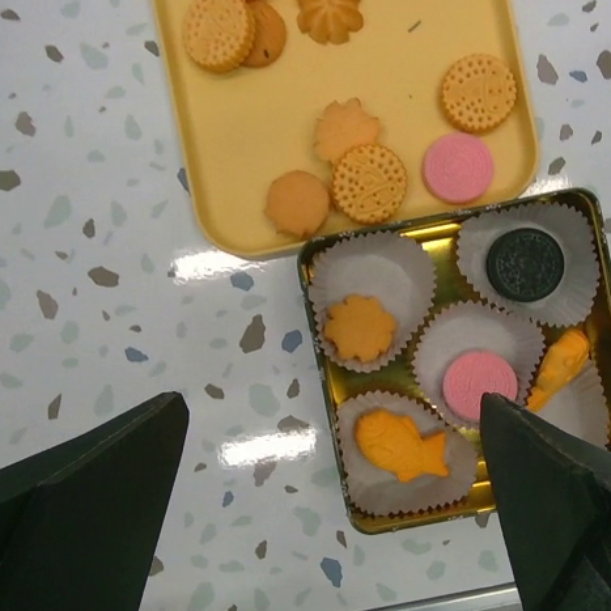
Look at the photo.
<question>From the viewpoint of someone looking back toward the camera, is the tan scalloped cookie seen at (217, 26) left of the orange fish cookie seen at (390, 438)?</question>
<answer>No.</answer>
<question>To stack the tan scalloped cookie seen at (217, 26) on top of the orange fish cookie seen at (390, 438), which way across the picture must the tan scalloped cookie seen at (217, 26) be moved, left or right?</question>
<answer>Right.</answer>
